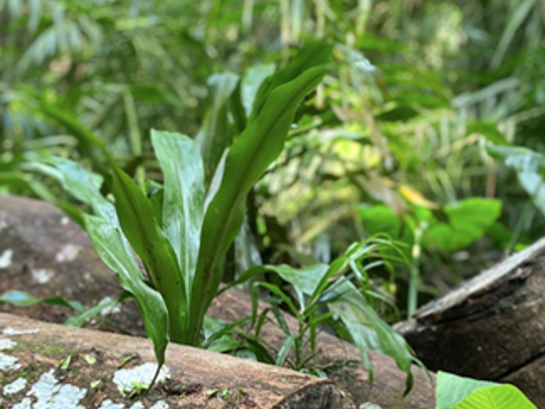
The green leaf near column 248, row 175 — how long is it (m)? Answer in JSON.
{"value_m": 0.42}
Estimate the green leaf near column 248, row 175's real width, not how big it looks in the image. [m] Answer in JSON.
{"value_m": 0.05}
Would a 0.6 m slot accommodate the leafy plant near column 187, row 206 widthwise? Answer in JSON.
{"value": true}
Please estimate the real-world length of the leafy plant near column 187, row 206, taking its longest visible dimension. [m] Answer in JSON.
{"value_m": 0.41}
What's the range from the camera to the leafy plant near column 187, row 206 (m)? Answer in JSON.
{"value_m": 1.89}
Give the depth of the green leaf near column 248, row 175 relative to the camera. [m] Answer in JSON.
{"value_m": 1.83}
